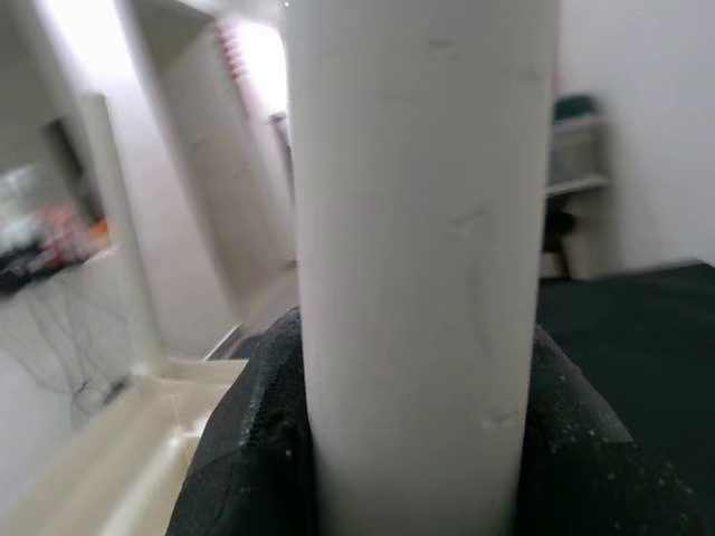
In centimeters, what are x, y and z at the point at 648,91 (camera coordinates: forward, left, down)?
(81.0, -51.8, -32.0)

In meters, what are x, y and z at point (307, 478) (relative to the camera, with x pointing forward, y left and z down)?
(0.062, 0.007, 0.028)

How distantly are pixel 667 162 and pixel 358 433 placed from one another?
95.5 centimetres

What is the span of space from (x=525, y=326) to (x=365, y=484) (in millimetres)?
29

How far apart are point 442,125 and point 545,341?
3.9 cm

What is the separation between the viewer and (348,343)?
5.7cm

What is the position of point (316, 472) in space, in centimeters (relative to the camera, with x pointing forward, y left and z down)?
(6.3, 0.6, 2.8)

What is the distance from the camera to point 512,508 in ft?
0.202

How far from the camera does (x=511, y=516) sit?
6.2 cm

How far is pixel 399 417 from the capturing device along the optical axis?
56 millimetres

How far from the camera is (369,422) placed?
0.057 m

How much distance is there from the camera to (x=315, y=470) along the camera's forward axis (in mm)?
63

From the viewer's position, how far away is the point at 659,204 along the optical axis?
2.753ft

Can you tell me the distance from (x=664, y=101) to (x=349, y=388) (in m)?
0.959

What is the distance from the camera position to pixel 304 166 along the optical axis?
0.198 ft

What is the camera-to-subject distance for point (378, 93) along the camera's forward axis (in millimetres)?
58

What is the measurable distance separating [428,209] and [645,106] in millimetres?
964
